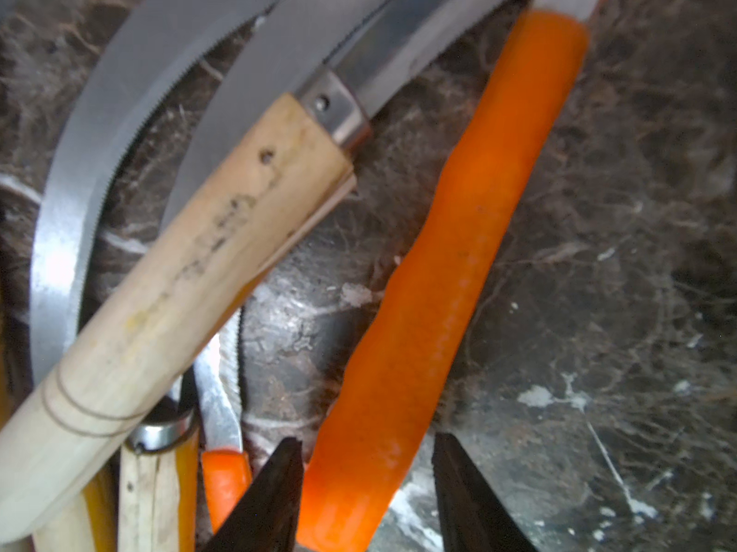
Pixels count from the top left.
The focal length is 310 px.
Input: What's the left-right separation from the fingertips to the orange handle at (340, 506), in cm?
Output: left 0.8 cm
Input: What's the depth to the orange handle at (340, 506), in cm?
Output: 7.9 cm
